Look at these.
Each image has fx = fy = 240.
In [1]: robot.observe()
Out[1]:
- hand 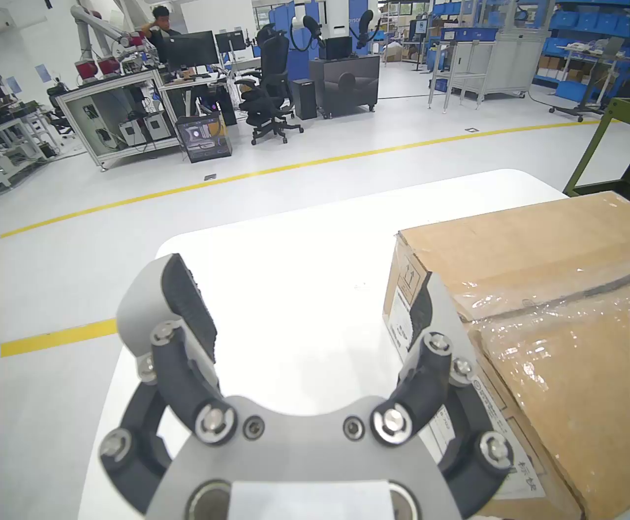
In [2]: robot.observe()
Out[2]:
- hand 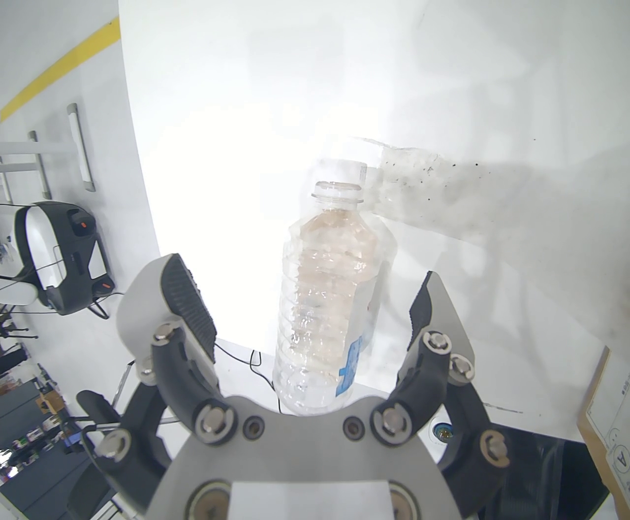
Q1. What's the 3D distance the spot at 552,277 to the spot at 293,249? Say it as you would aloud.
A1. Seventeen centimetres.

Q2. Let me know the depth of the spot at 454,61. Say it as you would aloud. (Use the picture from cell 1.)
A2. Two hundred ninety-six centimetres.

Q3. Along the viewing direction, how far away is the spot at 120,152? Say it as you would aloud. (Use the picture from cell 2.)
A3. One hundred fourteen centimetres.

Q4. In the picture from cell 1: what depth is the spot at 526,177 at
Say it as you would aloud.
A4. Sixty centimetres.

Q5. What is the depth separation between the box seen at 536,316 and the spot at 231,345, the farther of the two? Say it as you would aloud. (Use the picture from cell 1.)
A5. Twenty centimetres.

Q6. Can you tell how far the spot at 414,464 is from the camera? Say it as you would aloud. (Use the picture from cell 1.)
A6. Five centimetres.

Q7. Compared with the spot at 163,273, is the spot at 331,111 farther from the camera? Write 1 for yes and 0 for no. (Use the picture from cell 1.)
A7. 1

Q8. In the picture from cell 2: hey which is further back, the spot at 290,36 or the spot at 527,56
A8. The spot at 290,36.

